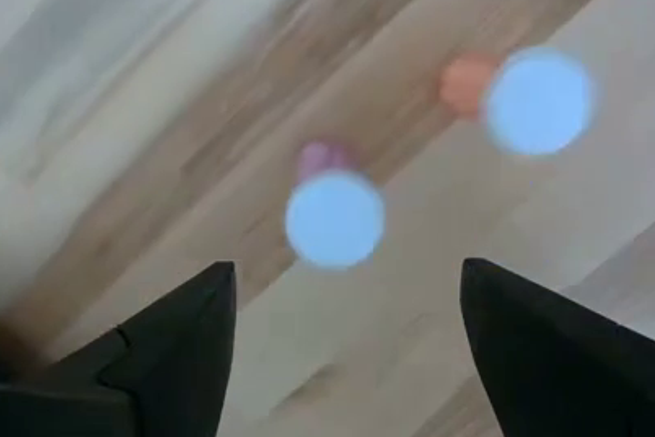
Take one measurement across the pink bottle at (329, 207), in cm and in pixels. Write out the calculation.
True span ≈ 2.7 cm
Opposite edges: (290, 196), (386, 223)
Span in pixels = √((386 - 290)² + (223 - 196)²) = 100 px
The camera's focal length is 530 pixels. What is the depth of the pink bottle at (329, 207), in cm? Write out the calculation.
Depth = focal length · true span / span in pixels = 530 · 2.7 / 100 = 14.3 cm
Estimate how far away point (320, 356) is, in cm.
22.5
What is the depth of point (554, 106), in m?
0.134
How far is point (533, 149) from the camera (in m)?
0.137
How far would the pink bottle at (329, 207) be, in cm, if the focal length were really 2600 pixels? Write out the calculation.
Depth = focal length · true span / span in pixels = 2600 · 2.7 / 100 = 70.2 cm
